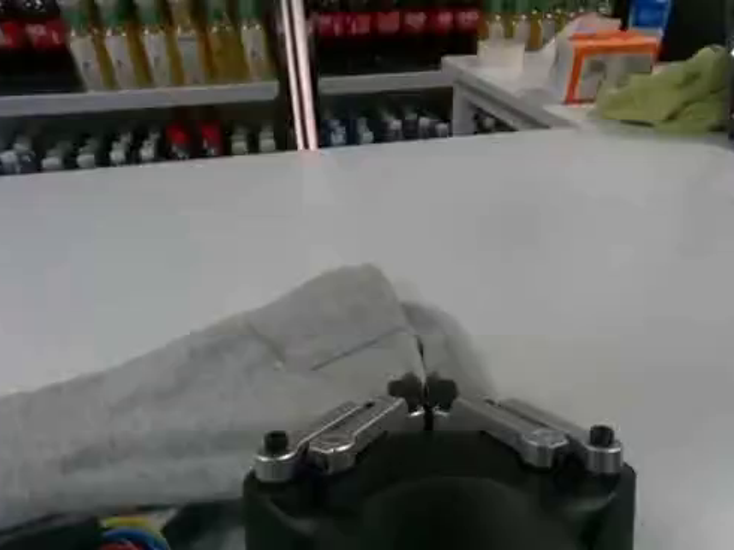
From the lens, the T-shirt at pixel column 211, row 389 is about 25.4 centimeters away.
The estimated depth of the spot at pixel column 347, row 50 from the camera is 127.3 centimeters.
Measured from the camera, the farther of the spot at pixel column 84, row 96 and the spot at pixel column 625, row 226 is the spot at pixel column 84, row 96.
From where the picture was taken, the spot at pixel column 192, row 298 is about 33.5 centimeters away.
